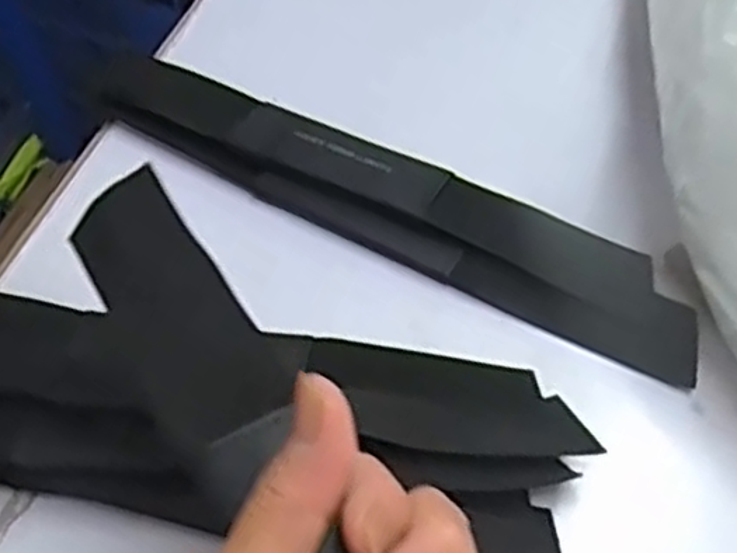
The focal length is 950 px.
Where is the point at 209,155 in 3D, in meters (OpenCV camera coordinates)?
(-0.078, -0.059, 0.466)

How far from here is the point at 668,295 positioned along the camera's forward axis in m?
0.413

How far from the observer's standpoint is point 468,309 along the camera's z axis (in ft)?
1.390

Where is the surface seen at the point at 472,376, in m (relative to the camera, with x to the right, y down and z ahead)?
(0.044, 0.042, 0.403)

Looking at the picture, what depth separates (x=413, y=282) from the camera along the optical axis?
17.03 inches

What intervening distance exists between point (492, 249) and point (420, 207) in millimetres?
38

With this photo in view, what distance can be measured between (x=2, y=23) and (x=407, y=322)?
95.8 cm

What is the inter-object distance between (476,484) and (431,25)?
0.269 metres

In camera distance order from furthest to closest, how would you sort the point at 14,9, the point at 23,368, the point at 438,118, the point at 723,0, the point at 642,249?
1. the point at 14,9
2. the point at 438,118
3. the point at 642,249
4. the point at 23,368
5. the point at 723,0

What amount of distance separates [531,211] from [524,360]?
0.074 metres

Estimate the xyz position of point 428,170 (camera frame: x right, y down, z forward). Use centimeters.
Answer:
(2.9, -5.0, 45.1)

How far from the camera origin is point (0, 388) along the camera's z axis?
1.250 ft

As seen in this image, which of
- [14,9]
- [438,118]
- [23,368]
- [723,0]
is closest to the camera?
[723,0]

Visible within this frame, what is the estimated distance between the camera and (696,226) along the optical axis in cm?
37.0

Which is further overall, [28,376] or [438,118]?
[438,118]

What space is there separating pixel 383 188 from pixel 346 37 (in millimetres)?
113

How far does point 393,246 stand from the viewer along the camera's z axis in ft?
1.431

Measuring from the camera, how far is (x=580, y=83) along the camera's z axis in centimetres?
48.9

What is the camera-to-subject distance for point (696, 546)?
1.190 feet

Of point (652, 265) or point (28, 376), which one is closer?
point (28, 376)

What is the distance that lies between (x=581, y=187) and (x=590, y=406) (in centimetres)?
11.5

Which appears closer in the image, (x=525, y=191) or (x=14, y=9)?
(x=525, y=191)

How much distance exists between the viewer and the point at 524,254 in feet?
1.404
